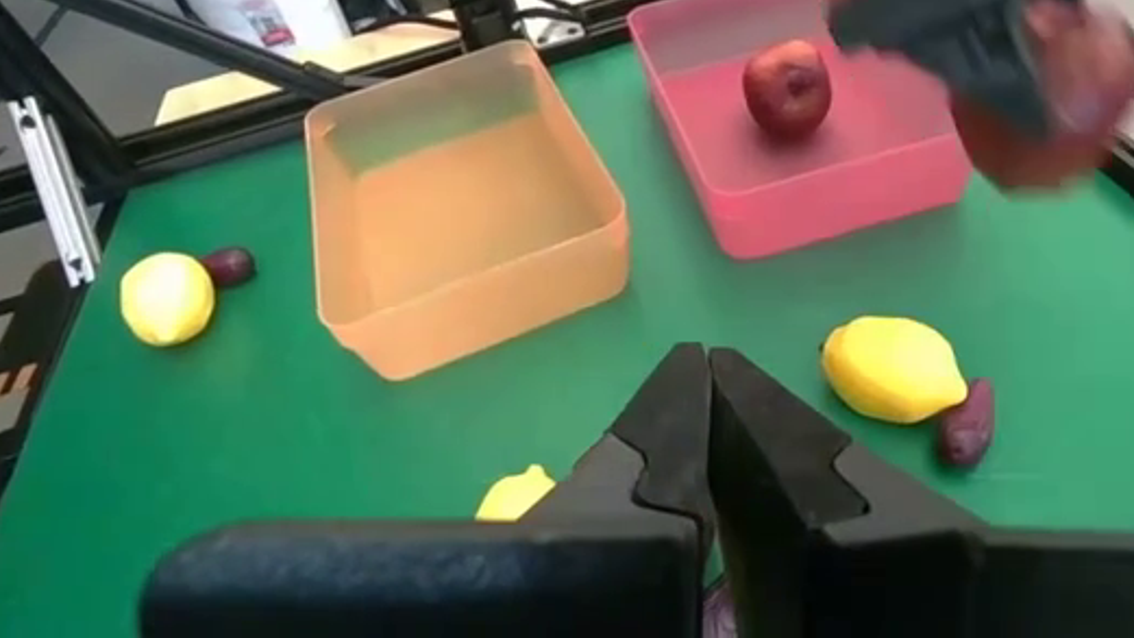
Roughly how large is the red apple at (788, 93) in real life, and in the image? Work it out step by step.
Physical span ~ 6.9 cm
Edges: (771, 49), (806, 136)
Span in pixels = sqrt((806 - 771)**2 + (136 - 49)**2) = 94 px
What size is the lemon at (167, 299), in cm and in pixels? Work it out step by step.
Physical span ~ 6.2 cm
Edges: (167, 253), (167, 345)
Span in pixels = 345 - 253 = 92 px
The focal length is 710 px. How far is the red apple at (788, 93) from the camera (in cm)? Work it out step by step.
Distance = focal length * physical span / span in pixels = 710 * 6.9 / 94 = 52.1 cm
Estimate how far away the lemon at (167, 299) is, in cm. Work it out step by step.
Distance = focal length * physical span / span in pixels = 710 * 6.2 / 92 = 47.8 cm
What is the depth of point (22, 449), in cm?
43.9
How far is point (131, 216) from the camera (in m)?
0.604
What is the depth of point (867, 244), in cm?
45.5
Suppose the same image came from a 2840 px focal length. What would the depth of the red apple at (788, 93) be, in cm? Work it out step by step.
Distance = focal length * physical span / span in pixels = 2840 * 6.9 / 94 = 208.5 cm
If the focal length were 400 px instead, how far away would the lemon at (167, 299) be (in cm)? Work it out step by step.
Distance = focal length * physical span / span in pixels = 400 * 6.2 / 92 = 27.0 cm
